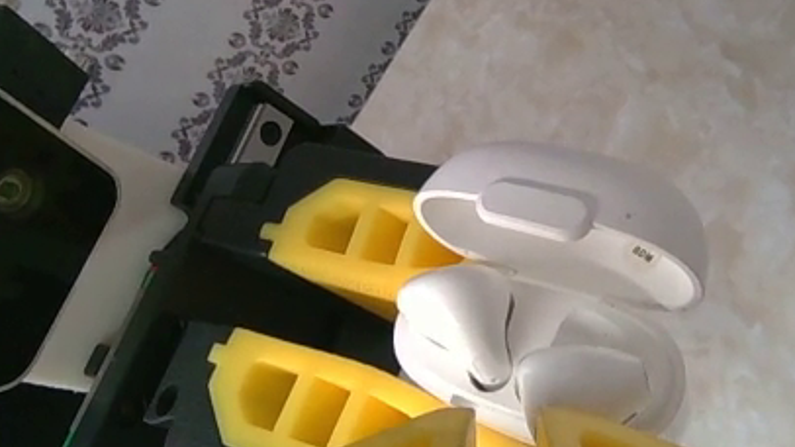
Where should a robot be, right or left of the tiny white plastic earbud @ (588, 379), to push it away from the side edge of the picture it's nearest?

right

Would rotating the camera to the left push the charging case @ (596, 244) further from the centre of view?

yes

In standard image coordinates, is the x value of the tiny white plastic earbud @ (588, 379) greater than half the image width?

yes

